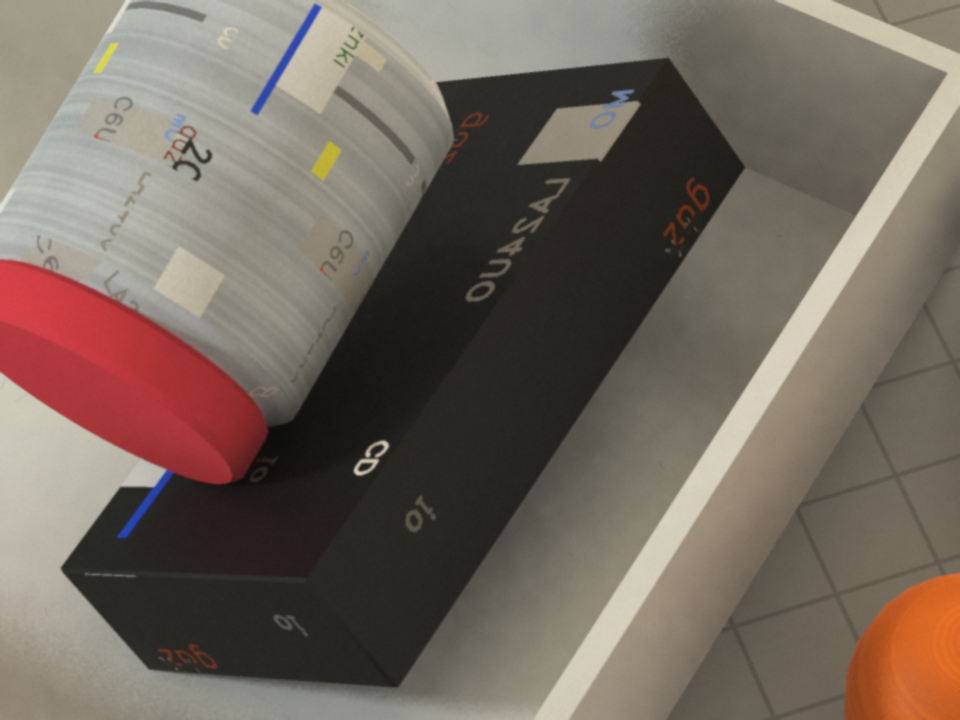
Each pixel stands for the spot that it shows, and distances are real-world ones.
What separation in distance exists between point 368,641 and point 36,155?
0.135m

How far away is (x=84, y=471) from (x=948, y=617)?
0.227 metres

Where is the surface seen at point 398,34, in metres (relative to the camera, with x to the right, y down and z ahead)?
(-0.022, -0.089, 1.021)

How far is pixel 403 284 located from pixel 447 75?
0.128 meters

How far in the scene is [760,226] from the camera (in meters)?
0.981

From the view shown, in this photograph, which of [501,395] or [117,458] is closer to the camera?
[501,395]

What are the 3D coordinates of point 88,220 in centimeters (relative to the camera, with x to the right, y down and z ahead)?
(-8.7, -3.1, 83.1)

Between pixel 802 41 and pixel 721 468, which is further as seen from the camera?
pixel 802 41

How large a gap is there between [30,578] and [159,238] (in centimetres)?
13.3

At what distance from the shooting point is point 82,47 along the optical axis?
1021mm

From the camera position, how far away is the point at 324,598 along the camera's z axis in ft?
2.721

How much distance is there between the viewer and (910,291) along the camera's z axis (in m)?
0.949

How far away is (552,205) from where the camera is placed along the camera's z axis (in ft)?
2.905

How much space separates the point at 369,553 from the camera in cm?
83.9

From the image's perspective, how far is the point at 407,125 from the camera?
856 mm

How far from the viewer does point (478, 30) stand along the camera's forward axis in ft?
3.310
